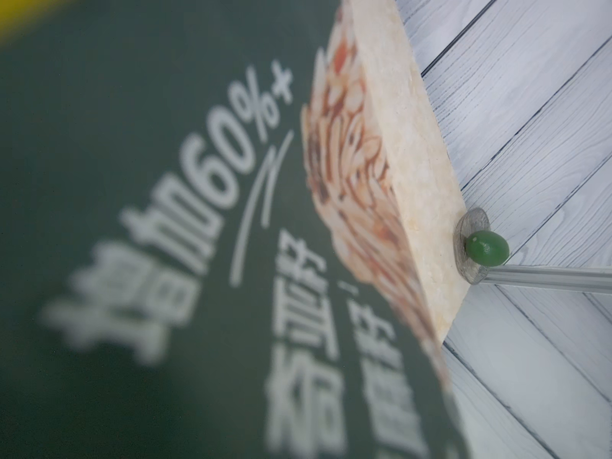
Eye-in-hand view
What's the camera's distance to pixel (574,262)? 51.0 centimeters
What's the z-distance of pixel (539,388) from the camera? 41.4 centimeters
What's the depth to pixel (593,343)? 42.8 centimeters
In terms of distance from the camera, does pixel (501,305) exceed pixel (451,75)? (yes/no) yes
Do you think pixel (543,243) or pixel (603,417) is closer to the camera? pixel (603,417)
What is the true 3D distance from pixel (539,388) to pixel (593,343)? 11.9 centimeters
Between pixel (603,417) and pixel (501,305), how far is it? 19.7 centimeters
Roughly how far is pixel (543,243) from pixel (451,75) in the actual scene? 36.7 centimeters
